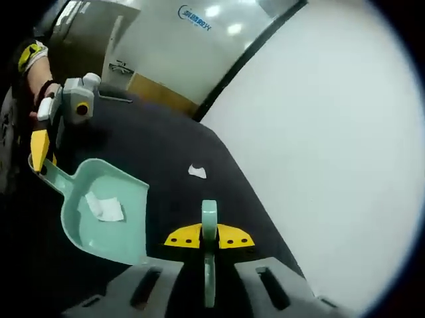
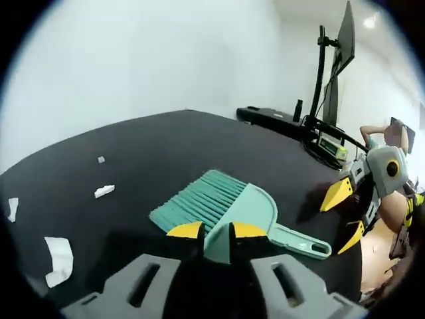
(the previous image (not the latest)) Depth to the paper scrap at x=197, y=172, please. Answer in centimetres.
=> 38.9 cm
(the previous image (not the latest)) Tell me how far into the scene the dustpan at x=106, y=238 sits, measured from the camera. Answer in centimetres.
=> 13.0 cm
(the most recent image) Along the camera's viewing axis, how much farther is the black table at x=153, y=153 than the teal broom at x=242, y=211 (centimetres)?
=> 9.7 cm
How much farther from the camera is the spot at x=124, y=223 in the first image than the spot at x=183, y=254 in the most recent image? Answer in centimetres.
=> 9.9 cm
